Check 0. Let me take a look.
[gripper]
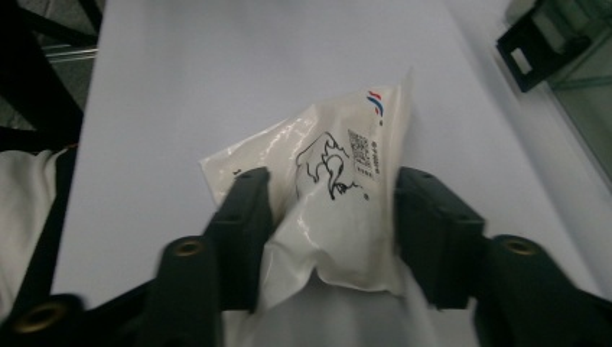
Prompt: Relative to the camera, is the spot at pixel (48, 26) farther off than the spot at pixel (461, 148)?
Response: yep

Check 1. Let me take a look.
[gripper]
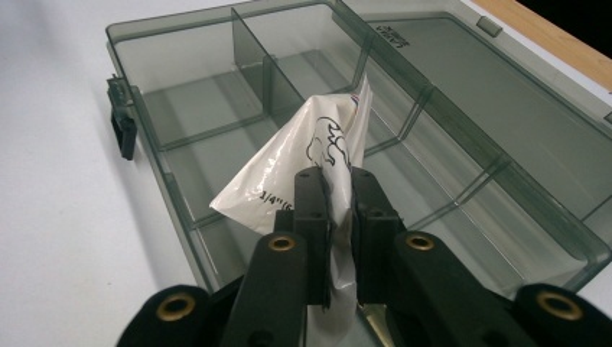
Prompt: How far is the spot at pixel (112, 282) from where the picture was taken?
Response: 13 centimeters from the camera.

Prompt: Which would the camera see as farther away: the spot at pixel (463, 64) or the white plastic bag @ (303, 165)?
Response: The more distant is the spot at pixel (463, 64).

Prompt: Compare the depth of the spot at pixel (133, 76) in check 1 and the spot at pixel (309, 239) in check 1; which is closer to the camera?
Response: That would be the spot at pixel (309, 239) in check 1.

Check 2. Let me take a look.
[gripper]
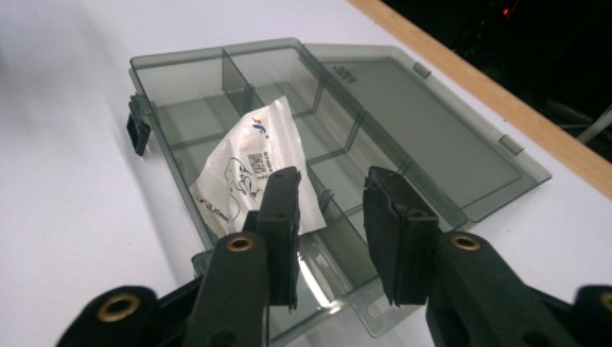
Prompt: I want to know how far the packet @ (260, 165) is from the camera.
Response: It's roughly 17 centimeters from the lens.

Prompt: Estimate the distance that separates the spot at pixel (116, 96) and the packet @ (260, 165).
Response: Approximately 15 centimeters.

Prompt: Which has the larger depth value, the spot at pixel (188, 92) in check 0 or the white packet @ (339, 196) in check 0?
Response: That would be the spot at pixel (188, 92) in check 0.

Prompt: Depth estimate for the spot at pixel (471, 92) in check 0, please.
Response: It's roughly 13 centimeters from the lens.

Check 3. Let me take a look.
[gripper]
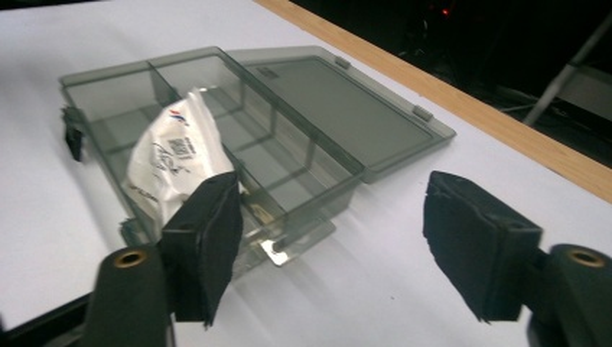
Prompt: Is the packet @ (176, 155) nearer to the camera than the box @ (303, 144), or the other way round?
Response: The packet sits closer.

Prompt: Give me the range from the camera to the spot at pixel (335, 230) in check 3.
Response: I'd say 22 centimeters.

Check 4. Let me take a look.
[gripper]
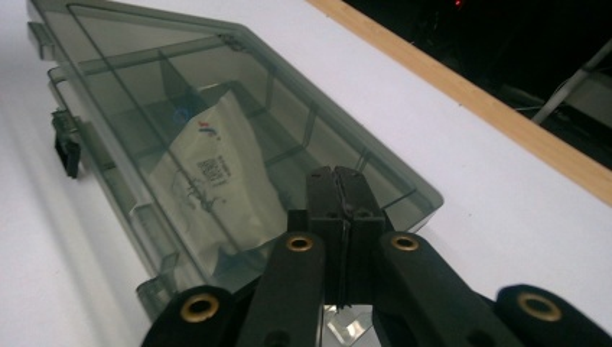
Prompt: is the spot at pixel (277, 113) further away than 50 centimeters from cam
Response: nope

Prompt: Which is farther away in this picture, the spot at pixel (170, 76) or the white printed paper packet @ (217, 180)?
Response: Looks like the spot at pixel (170, 76).

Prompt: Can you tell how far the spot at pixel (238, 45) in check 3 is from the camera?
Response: Estimated at 39 centimeters.

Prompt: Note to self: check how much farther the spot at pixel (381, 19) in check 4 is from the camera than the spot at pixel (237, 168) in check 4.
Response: by 121 centimeters

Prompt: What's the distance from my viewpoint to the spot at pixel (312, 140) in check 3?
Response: Roughly 23 centimeters from the viewpoint.

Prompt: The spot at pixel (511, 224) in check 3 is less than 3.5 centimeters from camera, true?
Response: nope

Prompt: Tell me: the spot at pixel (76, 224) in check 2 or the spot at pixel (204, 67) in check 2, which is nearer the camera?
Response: The spot at pixel (76, 224) in check 2, by the look of it.

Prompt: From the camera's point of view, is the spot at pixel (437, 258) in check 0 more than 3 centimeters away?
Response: yep

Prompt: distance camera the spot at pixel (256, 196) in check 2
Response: 16 centimeters, roughly.

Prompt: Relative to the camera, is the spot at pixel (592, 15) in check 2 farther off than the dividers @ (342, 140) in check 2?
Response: yep

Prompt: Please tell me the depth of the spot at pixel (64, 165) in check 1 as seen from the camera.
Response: The depth is 15 centimeters.

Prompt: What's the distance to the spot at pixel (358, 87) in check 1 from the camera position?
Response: The depth is 20 centimeters.

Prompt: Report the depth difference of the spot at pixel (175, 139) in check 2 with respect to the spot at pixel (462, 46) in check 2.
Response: Close to -128 centimeters.

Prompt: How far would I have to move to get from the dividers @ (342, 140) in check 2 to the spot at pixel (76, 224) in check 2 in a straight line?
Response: approx 18 centimeters

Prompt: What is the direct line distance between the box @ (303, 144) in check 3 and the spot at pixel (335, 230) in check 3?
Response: The distance is about 7 centimeters.

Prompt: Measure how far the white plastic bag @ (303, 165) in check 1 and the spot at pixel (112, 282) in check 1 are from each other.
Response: It comes to 10 centimeters.

